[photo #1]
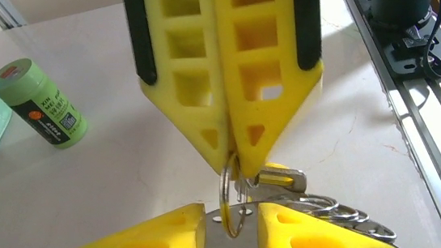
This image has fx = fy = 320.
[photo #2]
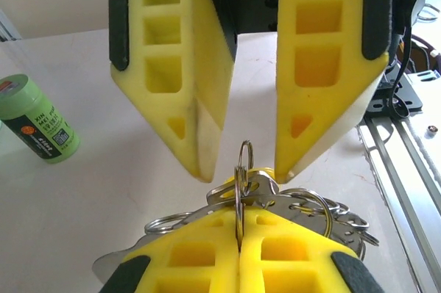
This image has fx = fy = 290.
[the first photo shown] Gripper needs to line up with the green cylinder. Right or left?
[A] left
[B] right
[A] left
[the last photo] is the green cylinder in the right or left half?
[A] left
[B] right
[A] left
